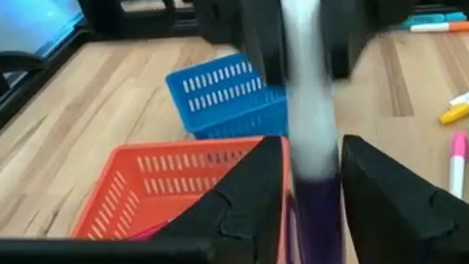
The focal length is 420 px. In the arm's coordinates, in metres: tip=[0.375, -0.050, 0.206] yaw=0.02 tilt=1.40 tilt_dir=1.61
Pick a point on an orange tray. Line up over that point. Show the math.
Orange tray: pixel (159, 176)
Going straight down, the gripper lands at: (314, 157)
Offset right in the picture: about -0.141 m
Offset up in the picture: about 0.203 m (measured parallel to the ground, though from here the point appears below the landing spot)
Picture right, in the arm's axes = (cos(yaw), sin(yaw)) = (cos(0.02), sin(0.02)) = (1.000, 0.020)
Picture up, in the arm's axes = (-sin(yaw), cos(yaw)) = (-0.020, 1.000)
Move = offset right * picture right + offset up * picture up = -0.141 * (1.000, 0.020) + 0.203 * (-0.020, 1.000) = (-0.145, 0.200) m
New position = tip + move = (0.375, -0.050) + (-0.145, 0.200) = (0.230, 0.150) m
Distance to move = sqrt((-0.145)^2 + 0.200^2) = 0.247 m
Lined up before the move (within 0.02 m)? 0.247 >= 0.02, so no
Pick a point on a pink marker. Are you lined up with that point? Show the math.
Pink marker: pixel (459, 138)
Going straight down, the gripper lands at: (314, 157)
Offset right in the picture: about 0.137 m
Offset up in the picture: about 0.232 m
Picture right, in the arm's axes = (cos(yaw), sin(yaw)) = (cos(0.02), sin(0.02)) = (1.000, 0.020)
Picture up, in the arm's axes = (-sin(yaw), cos(yaw)) = (-0.020, 1.000)
Move = offset right * picture right + offset up * picture up = 0.137 * (1.000, 0.020) + 0.232 * (-0.020, 1.000) = (0.132, 0.235) m
New position = tip + move = (0.375, -0.050) + (0.132, 0.235) = (0.507, 0.185) m
Distance to move = sqrt(0.132^2 + 0.235^2) = 0.270 m
Lined up (within 0.02 m)? 0.270 >= 0.02, so no
